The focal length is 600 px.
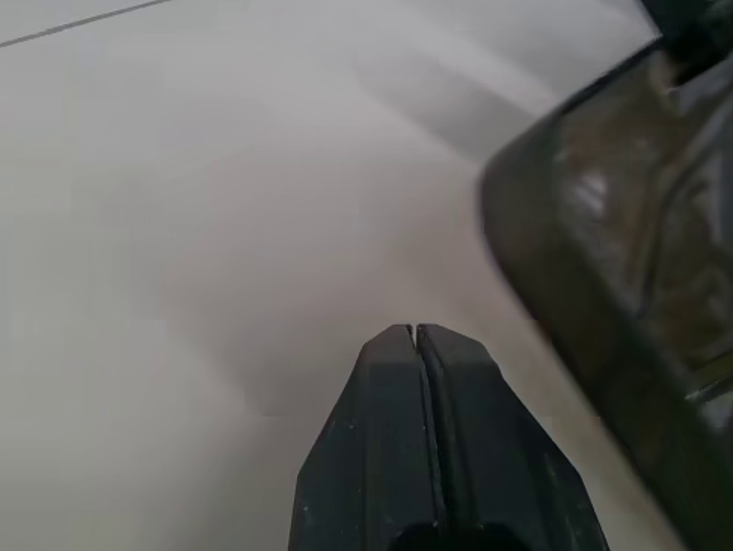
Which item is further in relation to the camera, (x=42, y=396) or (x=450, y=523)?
(x=42, y=396)

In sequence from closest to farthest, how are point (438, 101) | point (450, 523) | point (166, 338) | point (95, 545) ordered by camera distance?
point (450, 523) → point (95, 545) → point (166, 338) → point (438, 101)

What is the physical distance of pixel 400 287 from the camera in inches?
4.51

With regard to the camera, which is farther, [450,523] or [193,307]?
[193,307]

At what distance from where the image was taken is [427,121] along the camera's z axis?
158 millimetres

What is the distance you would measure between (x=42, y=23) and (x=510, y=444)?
15.3cm

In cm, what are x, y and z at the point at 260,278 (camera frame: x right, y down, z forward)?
(-2.0, 0.1, 11.3)

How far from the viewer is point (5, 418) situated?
87mm

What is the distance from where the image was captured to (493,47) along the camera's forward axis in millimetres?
194

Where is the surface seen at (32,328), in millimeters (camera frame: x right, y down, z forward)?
(-55, 9, 96)

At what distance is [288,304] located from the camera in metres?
0.111

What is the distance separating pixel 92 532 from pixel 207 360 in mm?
31

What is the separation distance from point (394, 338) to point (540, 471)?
0.103ft

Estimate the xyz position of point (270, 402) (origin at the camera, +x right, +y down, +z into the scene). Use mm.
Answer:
(-16, 21, 97)

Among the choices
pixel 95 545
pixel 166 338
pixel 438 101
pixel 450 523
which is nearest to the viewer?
pixel 450 523

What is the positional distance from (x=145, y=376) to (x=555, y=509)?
0.217 ft

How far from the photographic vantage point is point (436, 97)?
167mm

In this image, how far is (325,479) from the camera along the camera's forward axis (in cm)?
6.3

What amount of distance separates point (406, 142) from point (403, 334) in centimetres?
7.3

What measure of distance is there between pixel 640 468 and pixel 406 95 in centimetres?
11.2

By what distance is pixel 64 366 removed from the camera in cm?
9.4

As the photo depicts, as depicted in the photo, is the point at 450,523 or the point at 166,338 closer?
the point at 450,523

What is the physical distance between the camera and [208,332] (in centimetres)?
10.3
